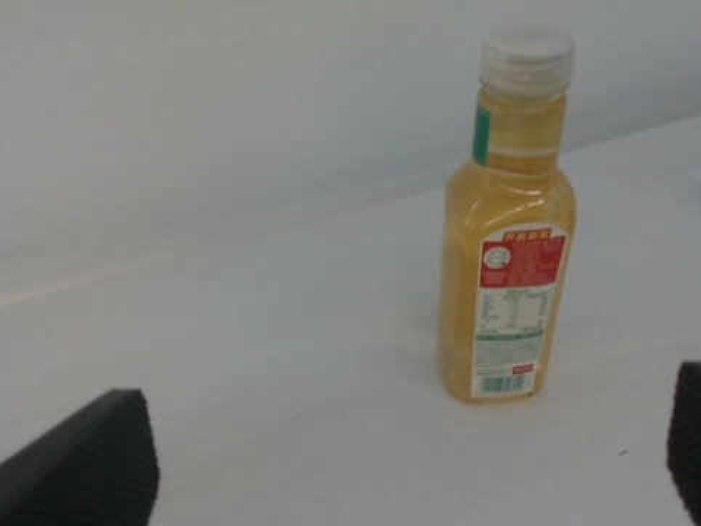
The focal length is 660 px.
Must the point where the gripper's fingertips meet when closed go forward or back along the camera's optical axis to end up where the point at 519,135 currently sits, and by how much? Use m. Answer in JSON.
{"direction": "forward", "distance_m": 0.168}

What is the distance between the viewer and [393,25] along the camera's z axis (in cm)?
54.3

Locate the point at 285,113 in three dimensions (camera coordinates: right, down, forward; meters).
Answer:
(-0.053, -0.123, 0.548)

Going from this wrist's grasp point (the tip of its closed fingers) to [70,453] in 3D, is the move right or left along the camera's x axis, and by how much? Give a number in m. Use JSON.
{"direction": "left", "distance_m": 0.050}

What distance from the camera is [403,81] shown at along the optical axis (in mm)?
574

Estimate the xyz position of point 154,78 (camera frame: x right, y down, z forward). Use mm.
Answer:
(-143, -135, 494)

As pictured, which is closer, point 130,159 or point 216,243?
point 130,159

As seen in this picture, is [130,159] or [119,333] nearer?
[119,333]

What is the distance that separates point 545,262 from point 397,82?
302 mm

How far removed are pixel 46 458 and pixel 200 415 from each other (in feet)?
1.02

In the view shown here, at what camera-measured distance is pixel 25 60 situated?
0.45 metres

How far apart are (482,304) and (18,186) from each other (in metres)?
0.35

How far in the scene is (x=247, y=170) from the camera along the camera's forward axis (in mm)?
563

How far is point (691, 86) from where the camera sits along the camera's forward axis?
0.70m

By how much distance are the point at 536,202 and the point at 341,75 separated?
0.29m

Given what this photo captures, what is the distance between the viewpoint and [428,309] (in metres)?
0.46

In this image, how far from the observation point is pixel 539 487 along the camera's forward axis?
1.111ft

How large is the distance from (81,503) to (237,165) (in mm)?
478

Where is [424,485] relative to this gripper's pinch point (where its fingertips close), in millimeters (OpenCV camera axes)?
(28, 88, 228)

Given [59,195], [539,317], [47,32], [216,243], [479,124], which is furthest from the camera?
[216,243]

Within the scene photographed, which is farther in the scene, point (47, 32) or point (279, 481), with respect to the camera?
point (47, 32)

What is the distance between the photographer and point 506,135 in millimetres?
288

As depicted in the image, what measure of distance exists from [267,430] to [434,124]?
342mm

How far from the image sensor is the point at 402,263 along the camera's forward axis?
19.81 inches

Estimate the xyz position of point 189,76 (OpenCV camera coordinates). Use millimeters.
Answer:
(-120, -139, 503)

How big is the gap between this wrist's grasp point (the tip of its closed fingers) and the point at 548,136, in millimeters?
204

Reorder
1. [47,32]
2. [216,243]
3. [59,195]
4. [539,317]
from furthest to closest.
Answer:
[216,243] > [59,195] > [47,32] > [539,317]
